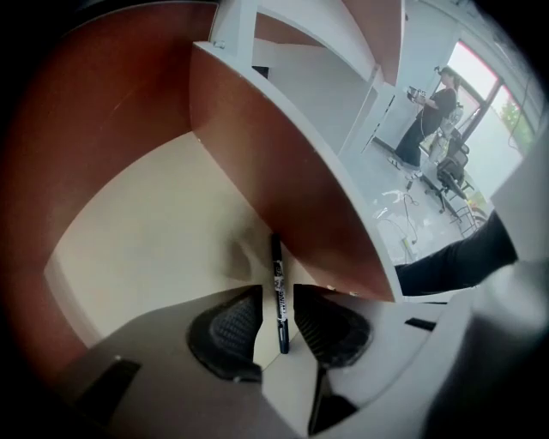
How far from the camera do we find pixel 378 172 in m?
1.049

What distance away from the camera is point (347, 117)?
1.214 feet

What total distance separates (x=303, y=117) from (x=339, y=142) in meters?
0.542

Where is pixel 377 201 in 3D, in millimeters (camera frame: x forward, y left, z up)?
(888, -826, 151)

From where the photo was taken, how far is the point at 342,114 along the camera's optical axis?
372 mm

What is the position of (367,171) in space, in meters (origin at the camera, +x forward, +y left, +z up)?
(1.003, -0.840, 0.448)

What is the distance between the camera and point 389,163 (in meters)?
1.216

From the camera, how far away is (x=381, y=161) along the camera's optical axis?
1.162 meters

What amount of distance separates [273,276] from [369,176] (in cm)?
127.3

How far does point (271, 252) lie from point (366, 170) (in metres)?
1.301

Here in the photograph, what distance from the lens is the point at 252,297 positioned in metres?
0.083

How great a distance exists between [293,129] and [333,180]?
0.031 meters

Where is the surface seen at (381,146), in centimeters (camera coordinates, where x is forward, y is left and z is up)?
(134.9, -145.1, 101.8)

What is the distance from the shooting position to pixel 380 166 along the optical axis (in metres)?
1.108

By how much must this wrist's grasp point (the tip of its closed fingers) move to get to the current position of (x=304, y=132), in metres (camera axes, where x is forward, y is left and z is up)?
(-0.058, -0.005, 0.094)

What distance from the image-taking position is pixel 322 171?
59 millimetres

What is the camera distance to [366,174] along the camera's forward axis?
98.1cm

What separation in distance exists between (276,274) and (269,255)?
23 mm

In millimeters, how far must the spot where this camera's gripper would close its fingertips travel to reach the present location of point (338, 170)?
96

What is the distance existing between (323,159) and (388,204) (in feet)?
4.180
